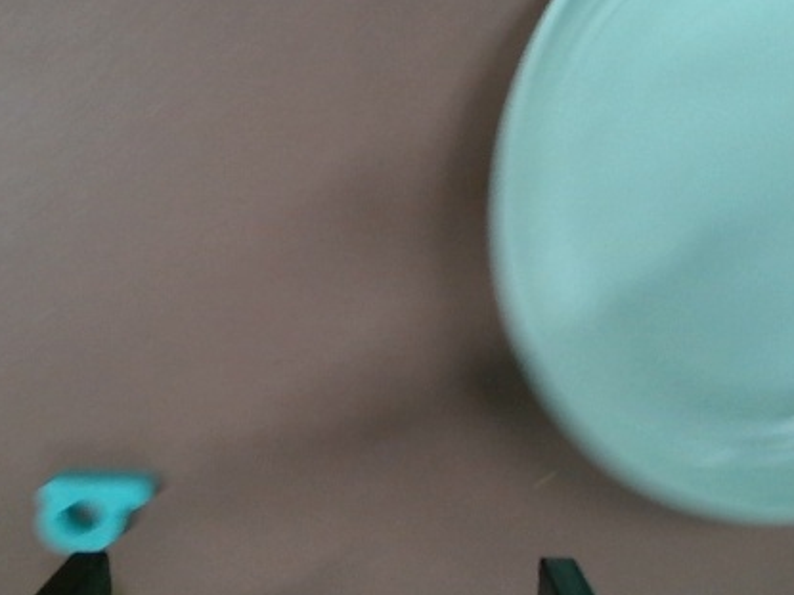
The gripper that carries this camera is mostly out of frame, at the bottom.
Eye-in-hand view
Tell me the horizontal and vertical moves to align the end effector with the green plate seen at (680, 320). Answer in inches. Right by 4.2 inches / up by 1.8 inches
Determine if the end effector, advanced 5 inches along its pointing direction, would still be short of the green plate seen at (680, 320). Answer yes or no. No
